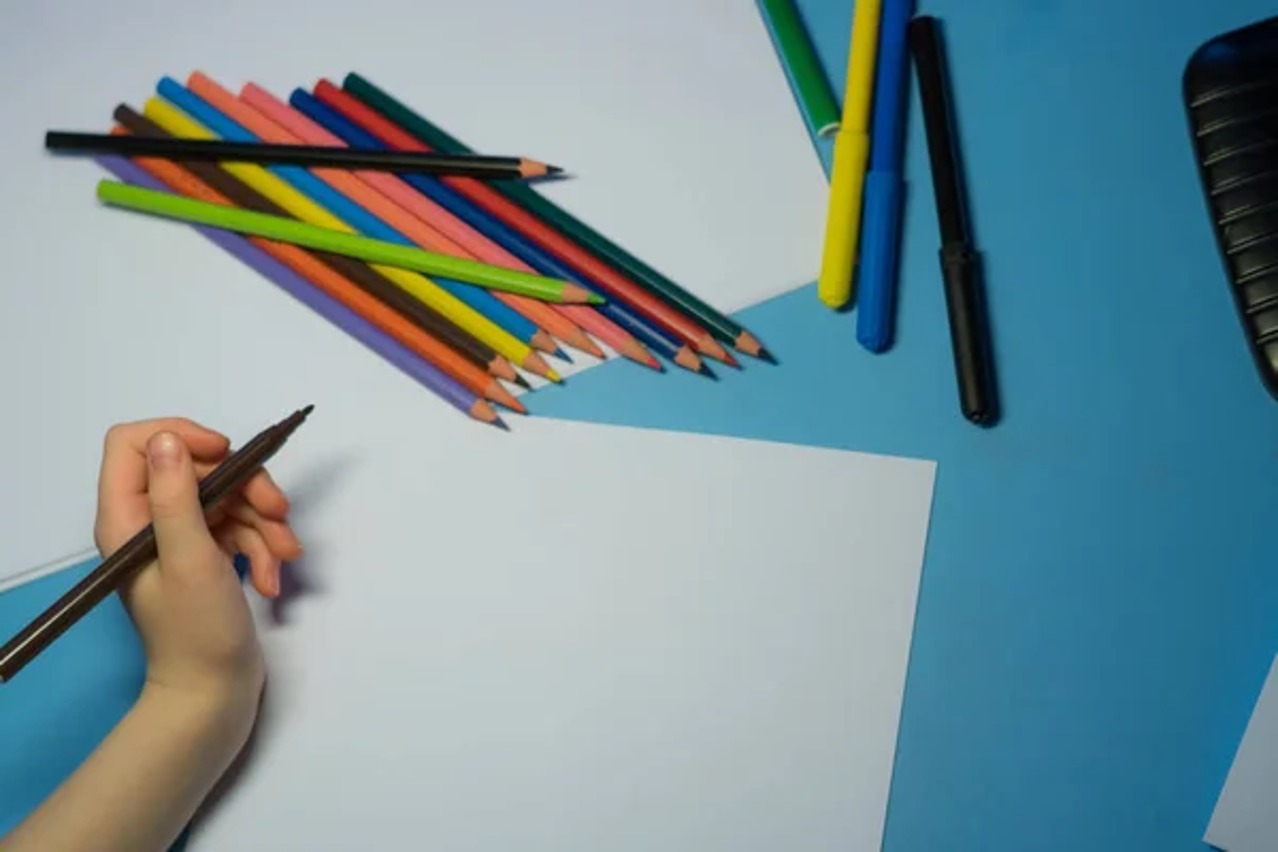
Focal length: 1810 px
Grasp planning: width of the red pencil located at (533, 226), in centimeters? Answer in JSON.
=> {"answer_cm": 0.6}
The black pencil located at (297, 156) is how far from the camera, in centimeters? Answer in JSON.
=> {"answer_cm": 63.0}
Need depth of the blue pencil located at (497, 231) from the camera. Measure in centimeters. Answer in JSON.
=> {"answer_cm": 62.1}
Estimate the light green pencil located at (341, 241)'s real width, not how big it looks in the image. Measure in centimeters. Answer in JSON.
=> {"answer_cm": 0.7}
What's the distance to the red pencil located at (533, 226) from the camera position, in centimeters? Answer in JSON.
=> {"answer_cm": 62.2}
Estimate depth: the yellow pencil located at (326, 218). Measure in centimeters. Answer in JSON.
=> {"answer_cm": 62.5}
